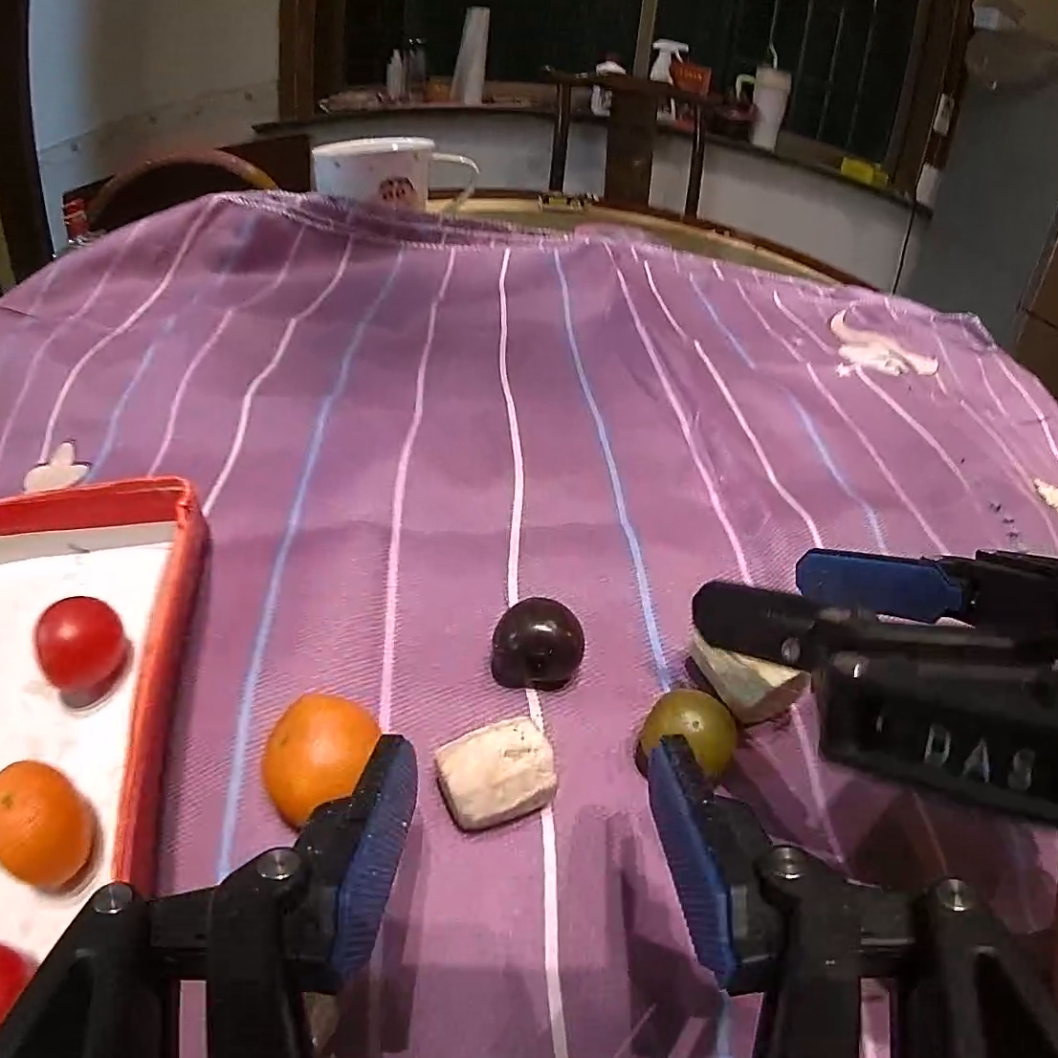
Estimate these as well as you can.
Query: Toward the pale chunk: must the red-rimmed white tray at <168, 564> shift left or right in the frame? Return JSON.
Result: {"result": "right"}
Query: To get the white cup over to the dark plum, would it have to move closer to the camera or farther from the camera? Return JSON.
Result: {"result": "closer"}
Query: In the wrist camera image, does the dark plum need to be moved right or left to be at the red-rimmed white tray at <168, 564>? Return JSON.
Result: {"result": "left"}
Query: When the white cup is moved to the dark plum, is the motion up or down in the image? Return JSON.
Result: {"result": "down"}
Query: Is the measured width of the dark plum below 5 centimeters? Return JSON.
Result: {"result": true}
